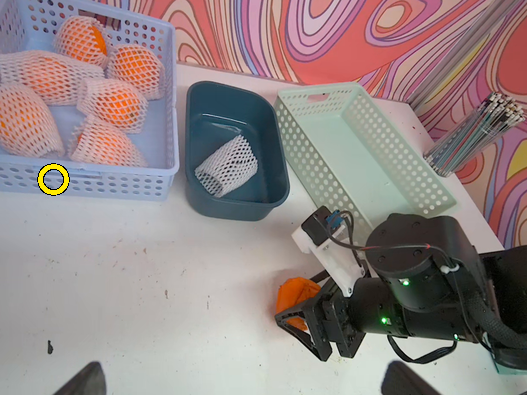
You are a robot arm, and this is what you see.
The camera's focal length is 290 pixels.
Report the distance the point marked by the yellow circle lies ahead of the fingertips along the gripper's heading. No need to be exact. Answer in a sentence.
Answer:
The forward offset of the point marked by the yellow circle from the gripper's fingertips along the tool axis is 28 cm.
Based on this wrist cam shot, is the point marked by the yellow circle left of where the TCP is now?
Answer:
yep
